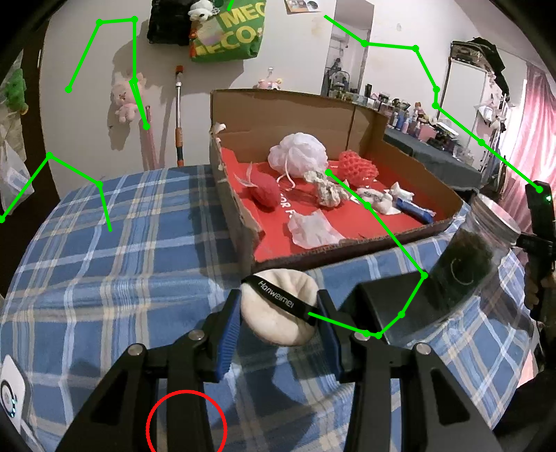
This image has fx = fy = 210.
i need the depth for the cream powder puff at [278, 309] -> 11.0 centimeters
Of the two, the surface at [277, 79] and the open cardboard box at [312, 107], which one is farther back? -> the surface at [277, 79]
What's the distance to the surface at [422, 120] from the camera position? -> 118.3 centimeters
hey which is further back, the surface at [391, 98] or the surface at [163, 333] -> the surface at [391, 98]
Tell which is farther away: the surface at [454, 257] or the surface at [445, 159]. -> the surface at [445, 159]
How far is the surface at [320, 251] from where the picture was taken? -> 16.8 centimeters
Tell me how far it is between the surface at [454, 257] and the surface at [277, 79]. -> 119.4 centimeters
